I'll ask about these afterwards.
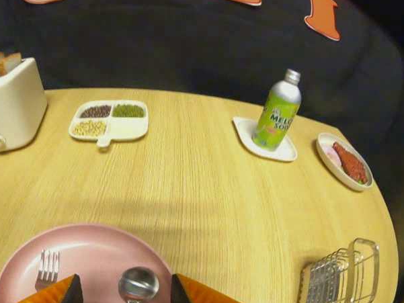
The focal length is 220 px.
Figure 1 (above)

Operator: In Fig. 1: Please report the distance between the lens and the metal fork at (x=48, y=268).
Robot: 16.9 centimeters.
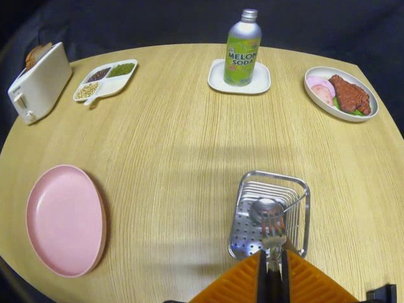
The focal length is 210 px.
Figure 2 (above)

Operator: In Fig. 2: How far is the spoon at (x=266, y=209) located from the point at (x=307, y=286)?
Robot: 18.8 centimeters.
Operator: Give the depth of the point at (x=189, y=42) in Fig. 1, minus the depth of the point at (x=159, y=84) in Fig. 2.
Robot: 13.5 centimeters.
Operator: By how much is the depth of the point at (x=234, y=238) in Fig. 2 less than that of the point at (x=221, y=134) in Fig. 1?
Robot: 25.1 centimeters.
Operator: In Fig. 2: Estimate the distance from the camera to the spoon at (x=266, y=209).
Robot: 25.8 centimeters.
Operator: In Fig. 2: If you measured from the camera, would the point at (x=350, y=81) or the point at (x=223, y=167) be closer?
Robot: The point at (x=223, y=167).
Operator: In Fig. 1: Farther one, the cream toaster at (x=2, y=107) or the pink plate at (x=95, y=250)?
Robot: The cream toaster.
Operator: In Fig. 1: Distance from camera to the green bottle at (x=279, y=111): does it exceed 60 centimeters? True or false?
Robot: False.
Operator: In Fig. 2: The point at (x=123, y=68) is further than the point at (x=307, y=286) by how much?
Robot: 42.8 centimeters.
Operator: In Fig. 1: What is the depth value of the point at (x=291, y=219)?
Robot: 33.5 centimeters.
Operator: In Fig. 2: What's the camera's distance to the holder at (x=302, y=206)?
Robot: 27.5 centimeters.
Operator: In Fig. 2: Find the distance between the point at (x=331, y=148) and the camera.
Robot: 33.0 centimeters.
